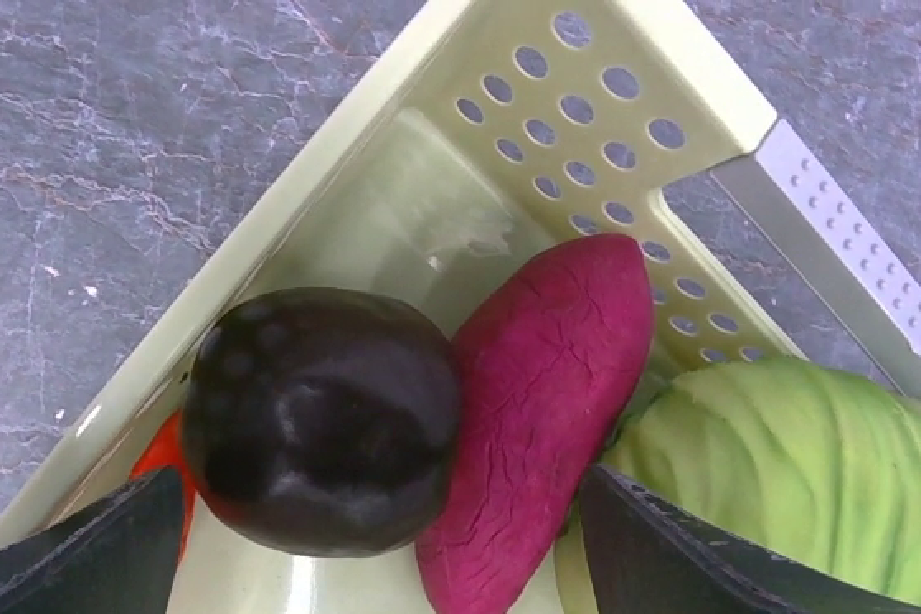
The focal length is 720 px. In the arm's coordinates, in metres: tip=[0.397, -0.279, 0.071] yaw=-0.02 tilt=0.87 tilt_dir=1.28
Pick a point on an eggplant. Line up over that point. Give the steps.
Eggplant: at (324, 392)
Going straight down, the gripper lands at: (381, 487)
Gap right in the picture ≈ -0.011 m
Gap up in the picture ≈ 0.020 m
Picture right, in the arm's axes = (cos(yaw), sin(yaw)) = (cos(-0.02), sin(-0.02)) = (1.000, -0.020)
Picture up, in the arm's axes = (-sin(yaw), cos(yaw)) = (0.020, 1.000)
Move = gap right × picture right + gap up × picture up = -0.011 × (1.000, -0.020) + 0.020 × (0.020, 1.000) = (-0.011, 0.020) m
Goal = tip + move = (0.397, -0.279) + (-0.011, 0.020) = (0.386, -0.259) m
Distance to move = √((-0.011)² + 0.020²) = 0.023 m
Lined up before the move (within 0.02 m)? 0.023 ≥ 0.02, so no
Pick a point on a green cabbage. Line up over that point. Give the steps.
Green cabbage: at (774, 444)
Going straight down, the gripper lands at: (381, 487)
Gap right in the picture ≈ 0.077 m
Gap up in the picture ≈ 0.009 m
Picture right, in the arm's axes = (cos(yaw), sin(yaw)) = (cos(-0.02), sin(-0.02)) = (1.000, -0.020)
Picture up, in the arm's axes = (-sin(yaw), cos(yaw)) = (0.020, 1.000)
Move = gap right × picture right + gap up × picture up = 0.077 × (1.000, -0.020) + 0.009 × (0.020, 1.000) = (0.077, 0.007) m
Goal = tip + move = (0.397, -0.279) + (0.077, 0.007) = (0.474, -0.272) m
Distance to move = √(0.077² + 0.007²) = 0.077 m
Lined up before the move (within 0.02 m)? 0.077 ≥ 0.02, so no
